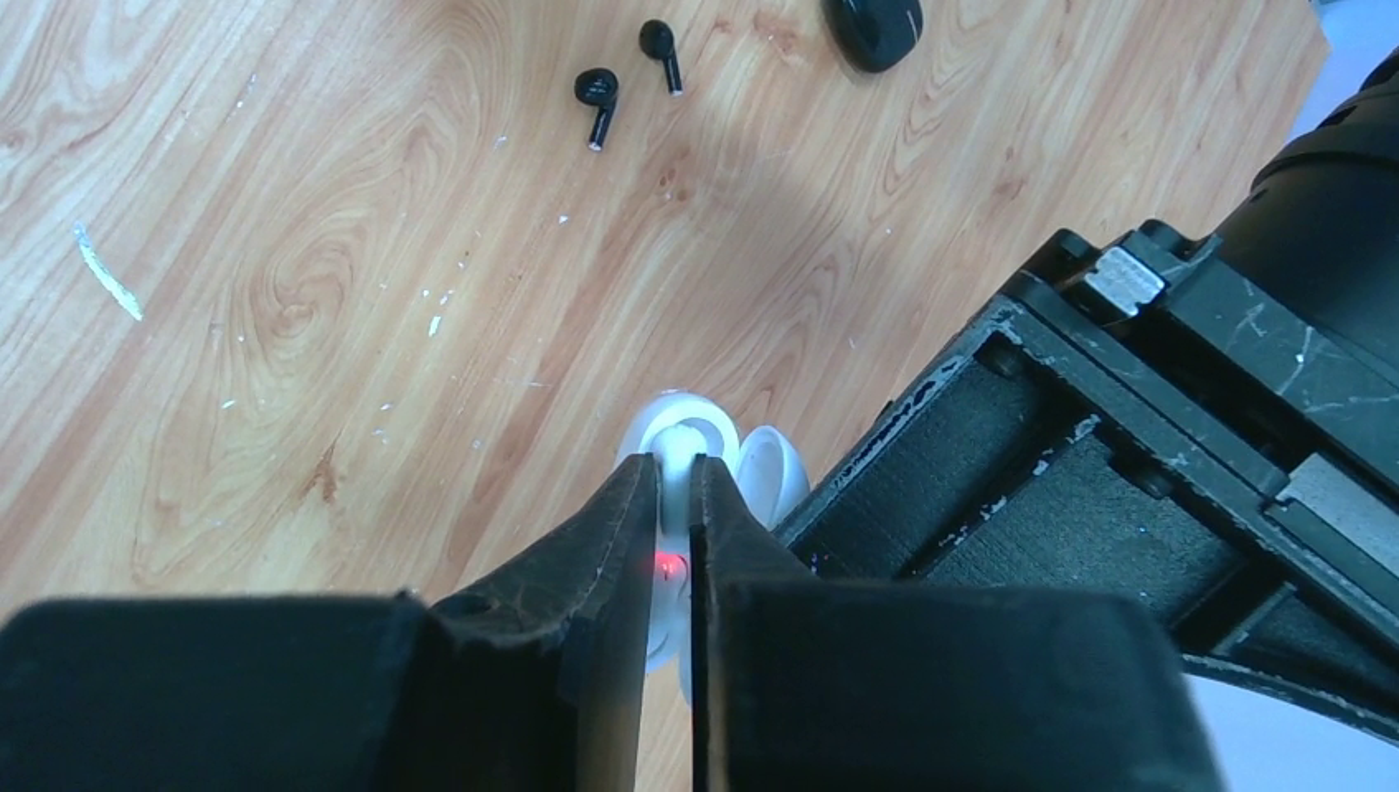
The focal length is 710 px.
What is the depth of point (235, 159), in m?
0.247
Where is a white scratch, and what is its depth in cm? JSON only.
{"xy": [109, 281], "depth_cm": 23.8}
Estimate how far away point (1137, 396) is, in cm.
10.7
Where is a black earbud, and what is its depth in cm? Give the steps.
Pixel: (594, 86)
Edges: (596, 68), (596, 150)
Apparent size = 150 - 68 = 82 px
Physical size ≈ 3.3 cm
Depth = focal length × physical size / apparent size = 710 × 3.3 / 82 = 28.6 cm
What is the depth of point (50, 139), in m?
0.224
